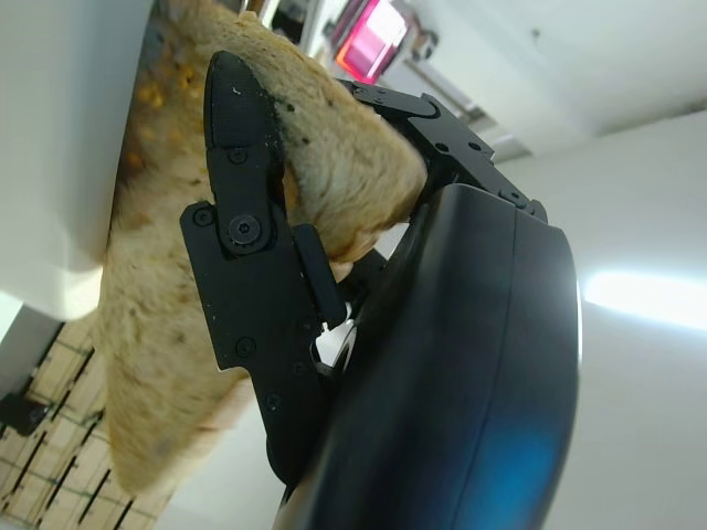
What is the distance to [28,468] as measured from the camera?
254.5 cm

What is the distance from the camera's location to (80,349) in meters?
2.58

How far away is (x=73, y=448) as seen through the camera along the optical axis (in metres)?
2.56

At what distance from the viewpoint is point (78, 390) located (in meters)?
2.57

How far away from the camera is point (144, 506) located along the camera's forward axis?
254.9 centimetres

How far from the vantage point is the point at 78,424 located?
8.405 feet

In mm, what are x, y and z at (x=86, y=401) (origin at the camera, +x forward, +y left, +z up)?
(2566, 2007, -1094)

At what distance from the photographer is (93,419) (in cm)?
256.3

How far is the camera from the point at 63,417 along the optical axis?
256.0 cm

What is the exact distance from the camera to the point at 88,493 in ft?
8.34
